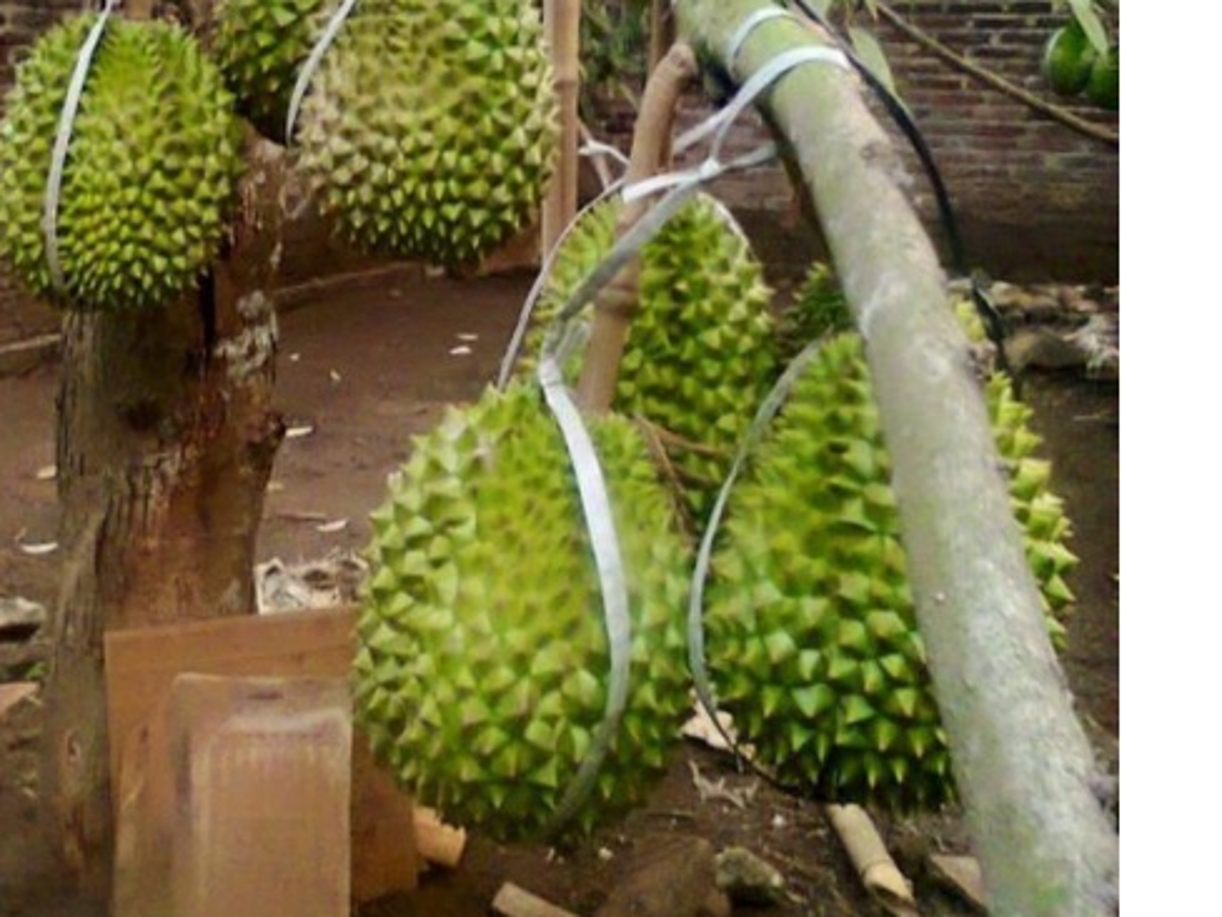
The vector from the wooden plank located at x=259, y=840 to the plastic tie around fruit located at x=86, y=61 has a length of 0.7 m.
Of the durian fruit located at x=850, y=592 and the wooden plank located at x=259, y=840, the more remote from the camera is the wooden plank.
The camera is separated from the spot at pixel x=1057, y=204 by 2.2 m.
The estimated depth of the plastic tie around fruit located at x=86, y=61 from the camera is 1.7 m.
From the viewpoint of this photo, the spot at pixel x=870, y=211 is 1.1 m away.
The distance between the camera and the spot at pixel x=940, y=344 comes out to 1.0 m.
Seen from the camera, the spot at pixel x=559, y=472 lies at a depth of 1.3 m.
